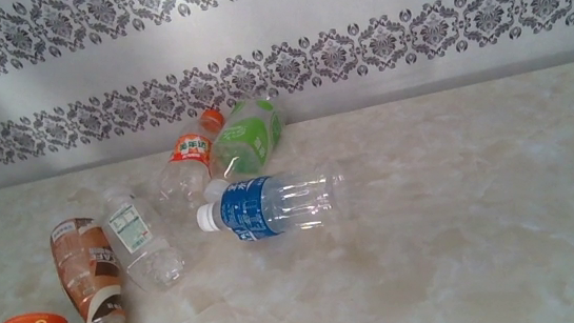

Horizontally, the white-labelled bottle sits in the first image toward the left.
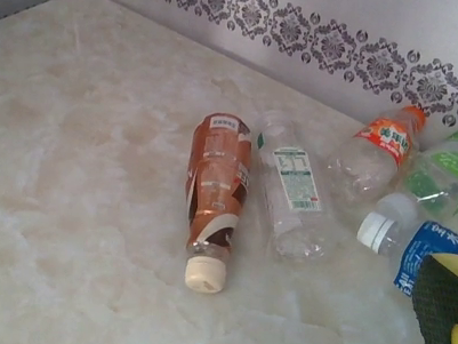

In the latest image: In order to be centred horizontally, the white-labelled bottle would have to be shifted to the left.
